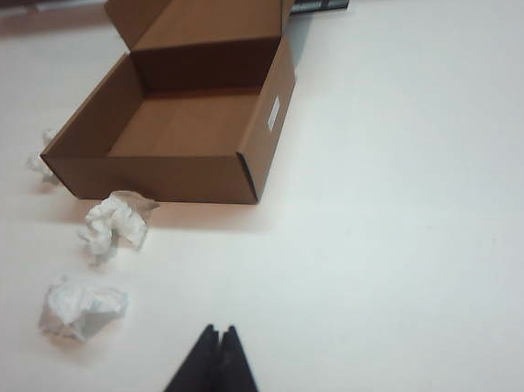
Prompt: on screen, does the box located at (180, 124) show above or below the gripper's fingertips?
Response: above

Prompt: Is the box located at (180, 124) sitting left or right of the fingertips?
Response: left

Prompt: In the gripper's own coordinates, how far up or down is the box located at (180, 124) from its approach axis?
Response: 11.3 cm down

